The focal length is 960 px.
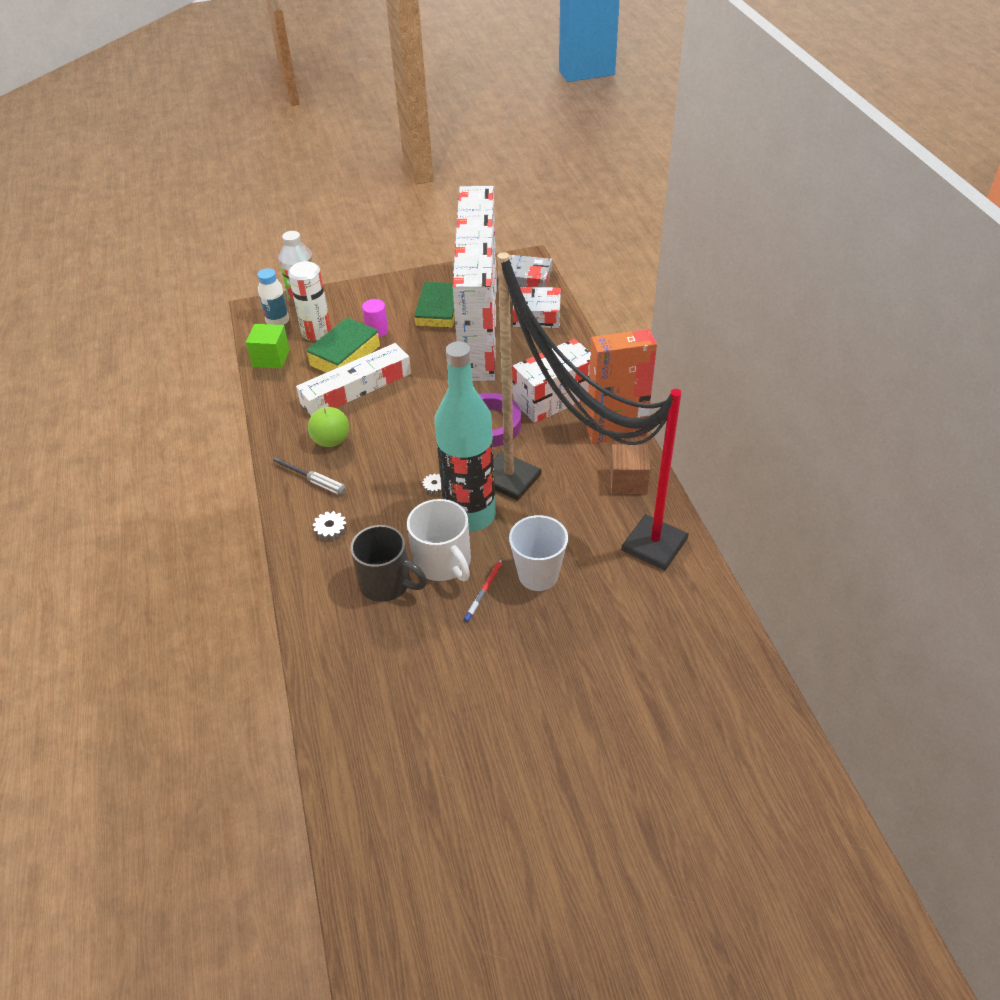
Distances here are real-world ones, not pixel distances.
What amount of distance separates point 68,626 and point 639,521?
1625 mm

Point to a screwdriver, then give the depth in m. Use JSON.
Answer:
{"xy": [316, 478], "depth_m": 1.439}

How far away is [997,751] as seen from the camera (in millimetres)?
1249

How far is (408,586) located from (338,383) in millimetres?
428

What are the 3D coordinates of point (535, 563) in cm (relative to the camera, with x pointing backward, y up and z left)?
(-124.4, -8.3, -4.6)

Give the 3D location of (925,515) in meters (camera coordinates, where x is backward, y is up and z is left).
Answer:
(-1.290, -0.021, -0.574)

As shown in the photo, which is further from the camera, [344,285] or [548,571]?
[344,285]

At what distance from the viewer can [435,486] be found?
4.699 ft

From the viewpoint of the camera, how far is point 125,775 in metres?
2.077

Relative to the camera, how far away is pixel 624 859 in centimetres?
104.9

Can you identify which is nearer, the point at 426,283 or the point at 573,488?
the point at 573,488

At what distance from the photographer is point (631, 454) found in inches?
55.25

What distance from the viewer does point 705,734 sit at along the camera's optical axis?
114.9cm

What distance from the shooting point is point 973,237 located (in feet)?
3.564

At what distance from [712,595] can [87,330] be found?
260.7 cm

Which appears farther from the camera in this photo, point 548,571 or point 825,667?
point 825,667

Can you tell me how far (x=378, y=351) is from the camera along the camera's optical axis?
63.32 inches

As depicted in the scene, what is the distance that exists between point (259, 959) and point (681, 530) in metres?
1.183
